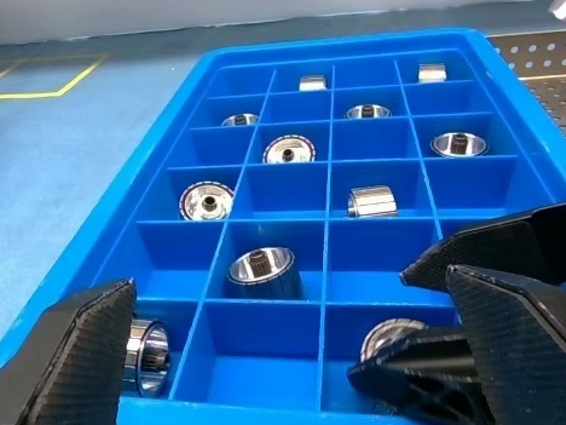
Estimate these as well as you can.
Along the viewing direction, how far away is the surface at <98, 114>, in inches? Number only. 19.0
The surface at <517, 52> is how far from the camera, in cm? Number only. 45.2
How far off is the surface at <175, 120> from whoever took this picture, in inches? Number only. 12.3
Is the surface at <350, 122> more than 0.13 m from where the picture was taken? Yes
